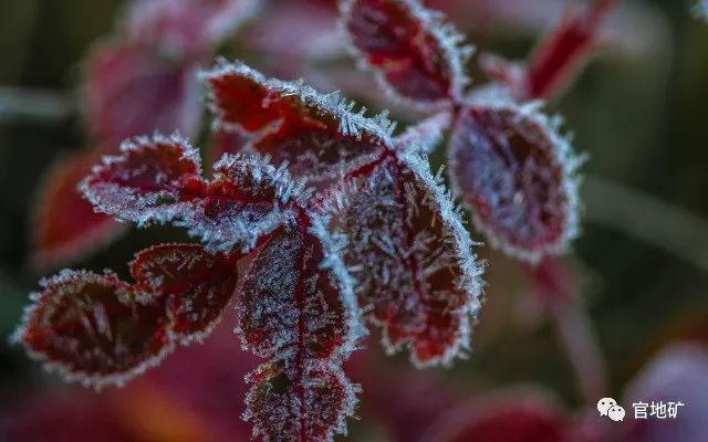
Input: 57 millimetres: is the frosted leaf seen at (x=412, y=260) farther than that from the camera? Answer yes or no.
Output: Yes
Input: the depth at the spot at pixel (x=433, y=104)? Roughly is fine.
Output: 109 millimetres
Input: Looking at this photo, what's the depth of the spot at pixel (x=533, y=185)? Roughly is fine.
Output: 110 millimetres
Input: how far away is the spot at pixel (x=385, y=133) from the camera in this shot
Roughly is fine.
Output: 97 millimetres
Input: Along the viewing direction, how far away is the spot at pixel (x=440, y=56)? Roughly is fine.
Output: 109 millimetres
